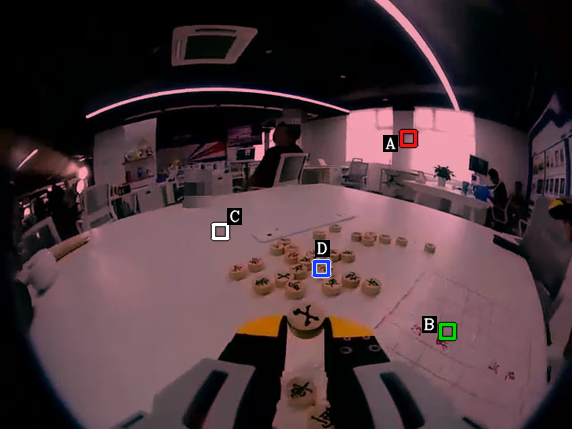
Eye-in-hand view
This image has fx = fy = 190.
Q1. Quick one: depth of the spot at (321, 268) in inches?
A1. 10.8 inches

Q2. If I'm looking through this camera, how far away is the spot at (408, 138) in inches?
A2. 149.0 inches

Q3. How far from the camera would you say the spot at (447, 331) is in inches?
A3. 5.8 inches

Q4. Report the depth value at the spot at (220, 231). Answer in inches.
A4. 17.0 inches

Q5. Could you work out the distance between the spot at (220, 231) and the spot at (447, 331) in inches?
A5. 18.8 inches

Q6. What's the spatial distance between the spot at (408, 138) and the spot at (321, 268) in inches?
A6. 199.9 inches

